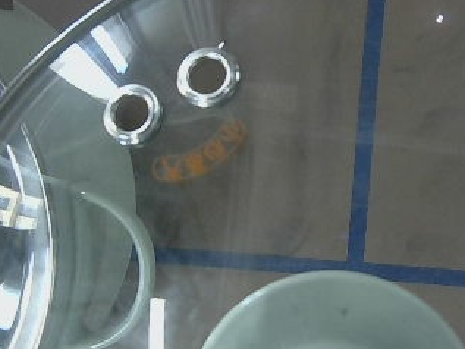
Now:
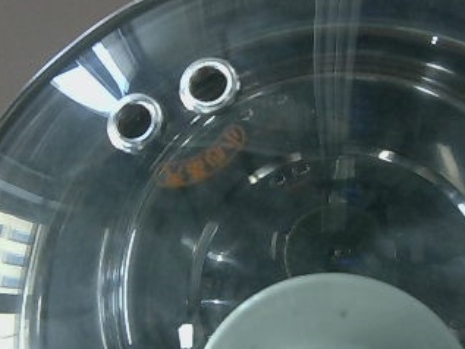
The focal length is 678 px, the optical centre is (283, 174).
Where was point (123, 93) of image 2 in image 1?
moved
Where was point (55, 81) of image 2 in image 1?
moved
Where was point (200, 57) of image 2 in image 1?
moved
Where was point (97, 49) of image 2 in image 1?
moved
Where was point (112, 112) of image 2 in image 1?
moved
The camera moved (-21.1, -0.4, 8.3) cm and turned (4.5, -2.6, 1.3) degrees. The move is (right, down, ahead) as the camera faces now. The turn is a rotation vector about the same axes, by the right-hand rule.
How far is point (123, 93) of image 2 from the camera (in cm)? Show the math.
Match in image 1: it moved, so can't triangulate
Depth ≈ 20.4 cm
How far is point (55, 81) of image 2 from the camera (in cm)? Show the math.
Match in image 1: it moved, so can't triangulate
Depth ≈ 19.1 cm
